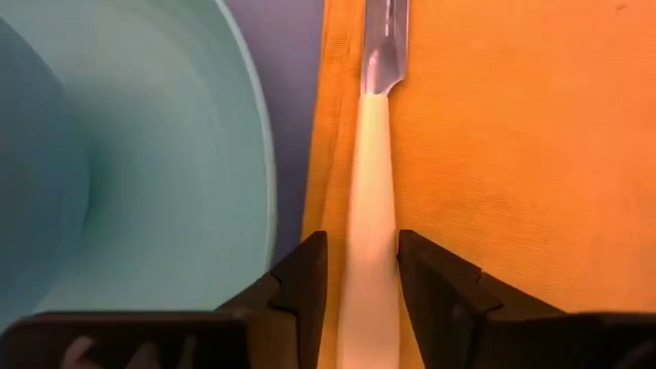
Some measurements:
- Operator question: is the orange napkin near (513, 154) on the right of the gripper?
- Yes.
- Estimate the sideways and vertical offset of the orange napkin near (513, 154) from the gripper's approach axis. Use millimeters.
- 52 millimeters to the right, then 26 millimeters up.
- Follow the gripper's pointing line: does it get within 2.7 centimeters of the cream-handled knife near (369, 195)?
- Yes.
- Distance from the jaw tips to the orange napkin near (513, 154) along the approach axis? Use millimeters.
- 14 millimeters.
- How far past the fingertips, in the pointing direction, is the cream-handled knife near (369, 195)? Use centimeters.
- 0.7 centimeters.
